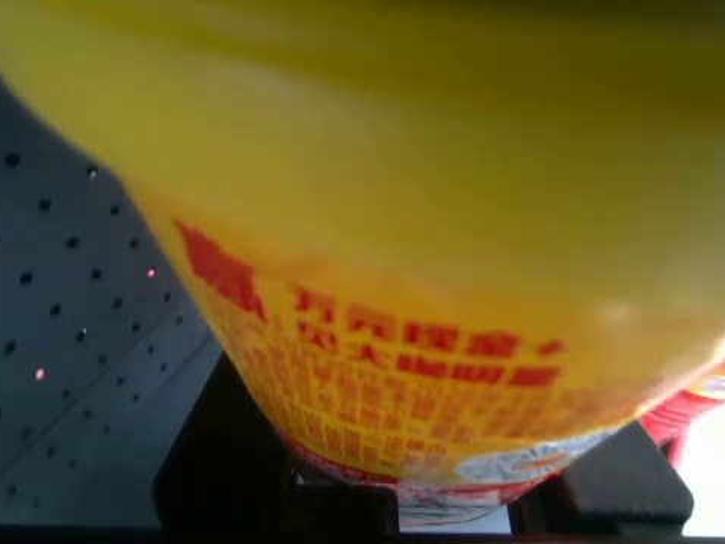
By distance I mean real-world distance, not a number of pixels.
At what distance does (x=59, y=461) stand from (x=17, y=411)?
0.052 m

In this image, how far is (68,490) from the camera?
0.950ft

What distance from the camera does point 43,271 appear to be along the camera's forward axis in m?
0.224

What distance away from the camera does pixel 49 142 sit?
20.4cm

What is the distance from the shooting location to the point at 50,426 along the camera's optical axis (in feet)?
0.862

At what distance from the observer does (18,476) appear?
0.255 m

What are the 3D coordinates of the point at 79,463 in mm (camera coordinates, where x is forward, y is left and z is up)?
(290, 170, -115)

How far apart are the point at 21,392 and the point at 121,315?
0.199ft

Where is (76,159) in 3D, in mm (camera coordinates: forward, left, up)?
(218, 128, 50)

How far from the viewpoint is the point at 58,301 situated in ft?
0.777

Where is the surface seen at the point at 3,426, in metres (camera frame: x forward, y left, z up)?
(0.237, 0.177, -0.076)

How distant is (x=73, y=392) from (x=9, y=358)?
0.158 ft

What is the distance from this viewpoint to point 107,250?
0.823ft

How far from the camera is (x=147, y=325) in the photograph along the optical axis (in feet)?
0.974

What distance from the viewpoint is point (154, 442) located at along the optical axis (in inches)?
13.49
